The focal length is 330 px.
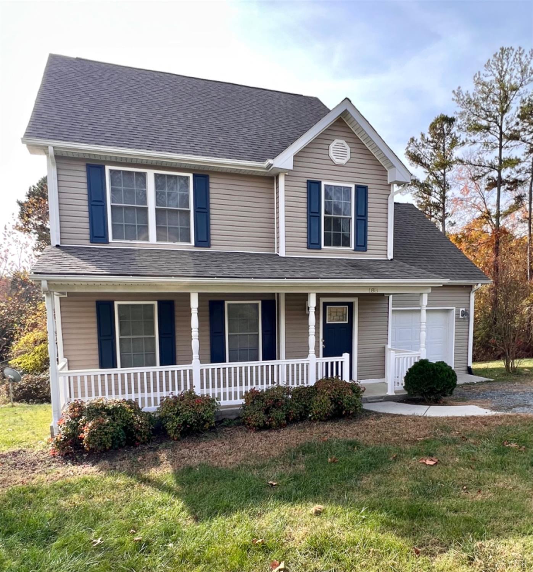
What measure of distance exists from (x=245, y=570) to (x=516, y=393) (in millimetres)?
8341

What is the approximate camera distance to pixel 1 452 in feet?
17.4

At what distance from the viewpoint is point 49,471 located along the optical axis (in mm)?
4605

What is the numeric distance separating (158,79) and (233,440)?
981 centimetres

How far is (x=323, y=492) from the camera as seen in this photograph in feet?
12.5

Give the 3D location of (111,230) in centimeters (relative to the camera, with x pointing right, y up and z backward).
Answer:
(-336, 120, -711)

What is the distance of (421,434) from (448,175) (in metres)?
20.1

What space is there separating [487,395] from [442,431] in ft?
11.3

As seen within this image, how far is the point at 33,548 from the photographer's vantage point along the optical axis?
115 inches

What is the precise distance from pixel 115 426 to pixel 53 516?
6.02ft

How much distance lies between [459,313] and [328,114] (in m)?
7.20

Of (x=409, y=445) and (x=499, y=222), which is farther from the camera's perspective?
(x=499, y=222)

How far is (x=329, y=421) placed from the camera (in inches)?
248

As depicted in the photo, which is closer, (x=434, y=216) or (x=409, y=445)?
(x=409, y=445)

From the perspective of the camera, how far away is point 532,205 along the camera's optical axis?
17.9m

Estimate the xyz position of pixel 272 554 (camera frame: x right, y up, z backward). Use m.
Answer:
(0.06, -2.33, -2.84)

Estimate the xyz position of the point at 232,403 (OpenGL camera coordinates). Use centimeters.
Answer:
(-71, -247, -685)

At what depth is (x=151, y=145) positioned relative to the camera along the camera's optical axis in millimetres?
7375

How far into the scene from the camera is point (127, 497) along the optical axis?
12.5ft

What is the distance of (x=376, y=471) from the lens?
4242mm

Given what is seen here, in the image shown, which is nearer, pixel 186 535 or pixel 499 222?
pixel 186 535

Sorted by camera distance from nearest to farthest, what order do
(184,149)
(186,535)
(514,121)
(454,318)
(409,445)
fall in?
1. (186,535)
2. (409,445)
3. (184,149)
4. (454,318)
5. (514,121)

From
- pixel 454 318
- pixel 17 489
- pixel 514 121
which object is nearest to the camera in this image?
pixel 17 489
